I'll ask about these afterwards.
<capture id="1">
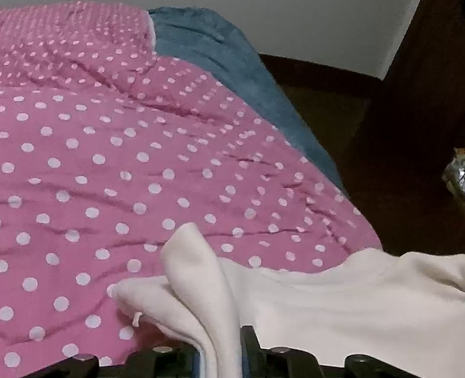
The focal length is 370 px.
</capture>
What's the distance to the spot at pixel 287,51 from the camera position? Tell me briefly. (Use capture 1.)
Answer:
About 2.29 meters.
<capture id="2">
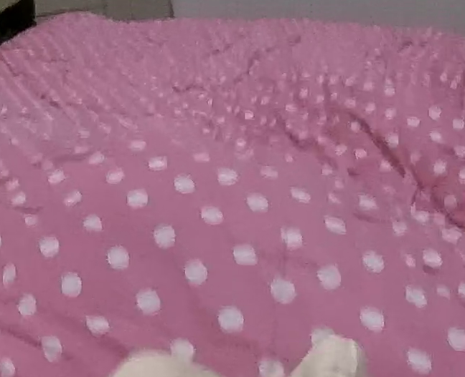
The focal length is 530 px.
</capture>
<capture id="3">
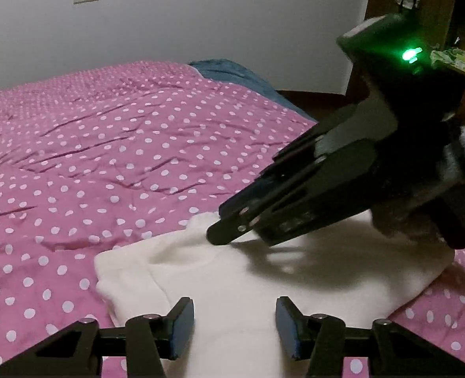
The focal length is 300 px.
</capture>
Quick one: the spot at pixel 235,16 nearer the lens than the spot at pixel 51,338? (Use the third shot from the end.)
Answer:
no
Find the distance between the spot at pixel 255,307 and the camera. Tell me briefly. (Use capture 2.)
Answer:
About 0.21 meters from the camera.
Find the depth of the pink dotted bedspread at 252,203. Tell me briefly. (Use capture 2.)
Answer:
About 0.25 meters.
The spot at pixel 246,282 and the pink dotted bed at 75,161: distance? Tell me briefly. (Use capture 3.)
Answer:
Close to 0.29 meters.
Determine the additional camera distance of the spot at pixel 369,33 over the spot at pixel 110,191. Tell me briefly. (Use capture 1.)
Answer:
by 2.07 meters
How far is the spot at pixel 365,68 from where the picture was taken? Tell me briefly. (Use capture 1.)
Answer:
Maybe 2.56 meters.
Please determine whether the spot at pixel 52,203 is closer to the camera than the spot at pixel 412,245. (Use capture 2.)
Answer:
no
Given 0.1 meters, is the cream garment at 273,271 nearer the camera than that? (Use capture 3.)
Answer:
no
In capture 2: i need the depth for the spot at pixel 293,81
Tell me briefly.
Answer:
Its depth is about 0.61 meters.
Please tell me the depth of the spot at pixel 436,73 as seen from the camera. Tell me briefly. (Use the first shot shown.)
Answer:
2.07 meters or so.
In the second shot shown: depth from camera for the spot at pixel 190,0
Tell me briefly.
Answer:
The spot at pixel 190,0 sits about 2.14 meters away.
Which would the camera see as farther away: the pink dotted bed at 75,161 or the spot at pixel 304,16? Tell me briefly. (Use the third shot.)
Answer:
the spot at pixel 304,16
